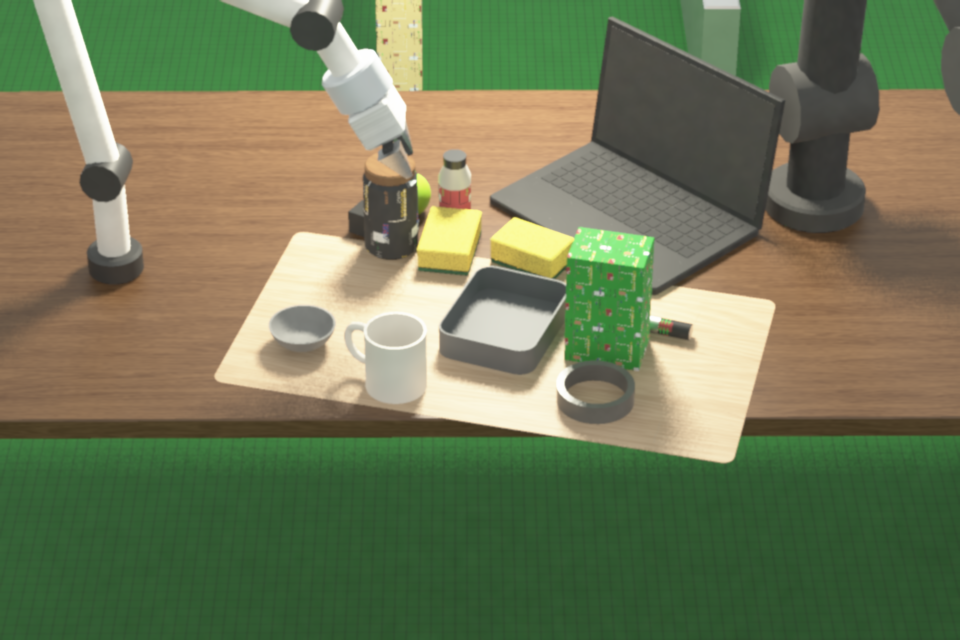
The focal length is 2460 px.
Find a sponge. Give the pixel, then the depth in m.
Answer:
(449, 241), 3.140 m

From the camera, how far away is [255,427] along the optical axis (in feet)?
9.531

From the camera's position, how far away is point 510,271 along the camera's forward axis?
121.42 inches

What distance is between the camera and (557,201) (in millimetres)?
3257

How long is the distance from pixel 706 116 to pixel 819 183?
17.1 centimetres

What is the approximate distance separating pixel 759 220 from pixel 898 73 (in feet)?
5.498

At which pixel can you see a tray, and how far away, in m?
(503, 320), 3.054 m

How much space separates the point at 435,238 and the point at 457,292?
0.084 meters

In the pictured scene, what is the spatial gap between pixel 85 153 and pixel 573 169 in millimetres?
678

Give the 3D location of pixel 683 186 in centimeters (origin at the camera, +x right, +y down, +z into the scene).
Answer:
(27.1, -17.8, 327.9)

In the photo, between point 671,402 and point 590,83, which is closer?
point 671,402

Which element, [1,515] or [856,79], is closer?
[856,79]

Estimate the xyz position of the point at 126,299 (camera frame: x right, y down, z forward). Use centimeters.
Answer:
(-44.5, -2.6, 309.5)

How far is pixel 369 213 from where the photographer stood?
313.1cm

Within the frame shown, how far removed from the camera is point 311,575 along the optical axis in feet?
11.798

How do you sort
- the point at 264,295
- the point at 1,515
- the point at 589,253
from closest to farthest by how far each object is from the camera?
the point at 589,253 → the point at 264,295 → the point at 1,515

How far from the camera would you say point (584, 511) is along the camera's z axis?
3714 millimetres

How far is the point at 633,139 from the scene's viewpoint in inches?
130.69

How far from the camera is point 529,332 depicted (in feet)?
9.954
